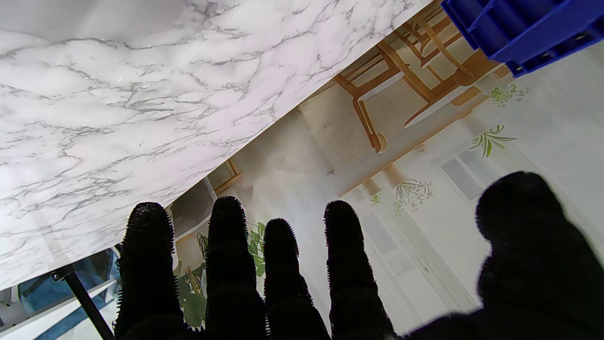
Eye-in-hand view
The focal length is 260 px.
[request] Give me the range from the camera to the surface at column 586, row 72.
A) 543 mm
B) 387 mm
[reply] A
[request] What's the camera depth reading for the surface at column 67, row 191?
A) 1169 mm
B) 127 mm
C) 558 mm
D) 266 mm
[reply] D
[request] Where along the depth axis is the surface at column 206, row 101, counting from the camera?
A) 855 mm
B) 479 mm
C) 150 mm
D) 268 mm
[reply] D
[request] Compute the depth of the surface at column 554, row 174 in camera coordinates.
A) 214 mm
B) 333 mm
C) 137 mm
D) 518 mm
[reply] D
[request] What's the distance to the surface at column 580, row 188 from the camera position?
A) 501 mm
B) 301 mm
C) 181 mm
[reply] A
[request] From this vantage point, how far off is the surface at column 392, row 136?
A) 1010 mm
B) 633 mm
[reply] B
